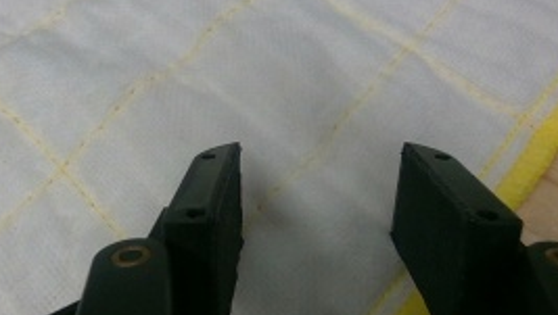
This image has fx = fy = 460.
**What's the distance from my viewpoint to the spot at pixel [84, 132] in centimeters? Digits only.**
12.4

**Find the depth of the spot at pixel [44, 119]. Give it in centimeters. Digits only.**
12.6

**Give me the direct distance from the spot at pixel [251, 44] to the spot at pixel [379, 178]. Give it in centimeters. Digits only.**
5.5

